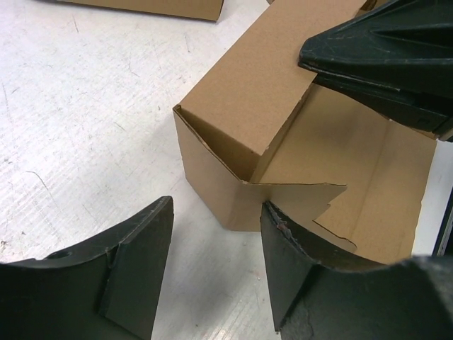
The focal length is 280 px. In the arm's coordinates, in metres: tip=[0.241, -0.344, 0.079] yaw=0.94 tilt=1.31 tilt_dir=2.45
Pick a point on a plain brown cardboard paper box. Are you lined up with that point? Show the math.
Plain brown cardboard paper box: at (253, 129)
Going straight down, the gripper lands at: (199, 230)
Error right in the image ≈ 0.011 m
Error up in the image ≈ 0.026 m
Image right, in the arm's axes = (cos(yaw), sin(yaw)) = (cos(0.94), sin(0.94)) = (0.590, 0.808)
Image up, in the arm's axes = (-sin(yaw), cos(yaw)) = (-0.808, 0.590)
Move = error right × image right + error up × image up = 0.011 × (0.590, 0.808) + 0.026 × (-0.808, 0.590) = (-0.015, 0.024) m
New position = tip + move = (0.241, -0.344) + (-0.015, 0.024) = (0.226, -0.320) m
Distance to move = √((-0.015)² + 0.024²) = 0.028 m
Lined up (within 0.02 m)? 0.028 ≥ 0.02, so no
